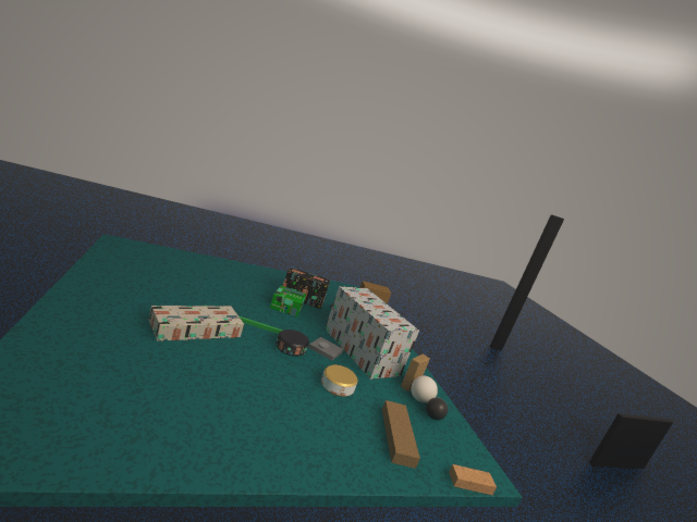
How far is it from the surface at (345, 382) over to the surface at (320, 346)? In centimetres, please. 18.2
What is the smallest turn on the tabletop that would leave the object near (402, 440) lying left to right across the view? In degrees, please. 88
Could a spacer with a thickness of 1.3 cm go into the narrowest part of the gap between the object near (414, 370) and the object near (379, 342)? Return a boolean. True
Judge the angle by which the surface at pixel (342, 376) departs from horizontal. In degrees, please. 0
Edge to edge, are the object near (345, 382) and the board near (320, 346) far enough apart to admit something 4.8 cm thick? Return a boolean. True
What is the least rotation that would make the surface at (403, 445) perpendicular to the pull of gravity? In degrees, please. 0
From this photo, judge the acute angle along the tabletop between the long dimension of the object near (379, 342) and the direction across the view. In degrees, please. 57
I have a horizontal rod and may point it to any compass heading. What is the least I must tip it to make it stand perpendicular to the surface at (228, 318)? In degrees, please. 89
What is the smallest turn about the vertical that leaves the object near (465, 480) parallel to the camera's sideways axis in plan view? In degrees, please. 3
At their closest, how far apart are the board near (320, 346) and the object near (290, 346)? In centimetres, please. 1.2
